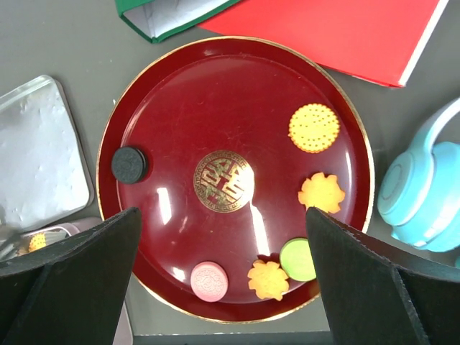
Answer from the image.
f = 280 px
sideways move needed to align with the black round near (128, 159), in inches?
left 4.6in

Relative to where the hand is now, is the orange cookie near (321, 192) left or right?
right

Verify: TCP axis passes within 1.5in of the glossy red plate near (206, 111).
no

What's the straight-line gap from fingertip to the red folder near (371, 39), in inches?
around 8.6in

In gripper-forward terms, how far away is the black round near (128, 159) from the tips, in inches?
around 5.8in

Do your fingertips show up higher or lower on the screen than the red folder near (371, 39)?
lower

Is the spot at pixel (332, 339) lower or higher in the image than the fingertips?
lower

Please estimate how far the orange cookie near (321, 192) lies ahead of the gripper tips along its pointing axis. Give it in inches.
around 3.3in

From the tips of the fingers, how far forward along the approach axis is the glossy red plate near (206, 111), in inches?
around 7.0in

